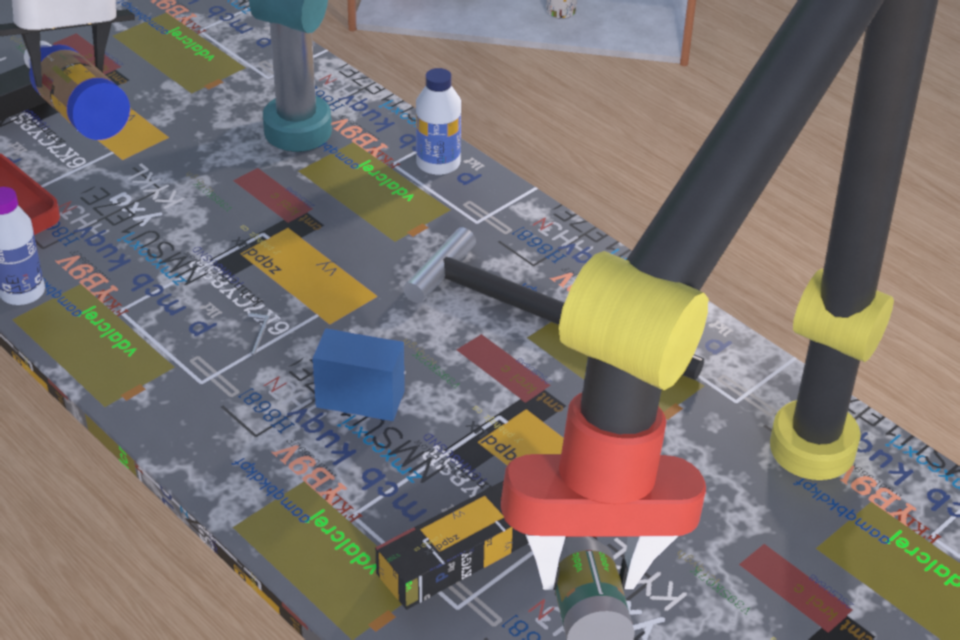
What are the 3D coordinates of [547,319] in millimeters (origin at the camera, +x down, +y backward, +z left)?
(-1, -1759, -72)

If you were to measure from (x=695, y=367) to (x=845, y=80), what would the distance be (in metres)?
1.858

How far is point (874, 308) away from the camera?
1476mm

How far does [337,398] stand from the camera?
165.3 centimetres

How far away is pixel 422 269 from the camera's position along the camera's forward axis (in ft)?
5.871

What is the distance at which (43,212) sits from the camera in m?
1.884

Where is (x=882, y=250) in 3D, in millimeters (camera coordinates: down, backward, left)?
(-60, -1430, -350)

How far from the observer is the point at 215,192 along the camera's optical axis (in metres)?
1.922

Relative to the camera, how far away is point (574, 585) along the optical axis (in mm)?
1108

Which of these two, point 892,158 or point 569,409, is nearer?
point 569,409

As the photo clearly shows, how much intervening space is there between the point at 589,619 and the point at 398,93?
92.29 inches

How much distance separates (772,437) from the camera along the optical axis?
63.92 inches

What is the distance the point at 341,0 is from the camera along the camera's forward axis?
357.4cm

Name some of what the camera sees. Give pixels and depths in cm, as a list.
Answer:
- bottle (438, 124): 190.6 cm

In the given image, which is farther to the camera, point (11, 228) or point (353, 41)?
point (353, 41)

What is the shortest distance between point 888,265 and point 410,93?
101.4cm

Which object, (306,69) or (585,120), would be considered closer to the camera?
(306,69)

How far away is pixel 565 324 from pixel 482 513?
0.539 meters
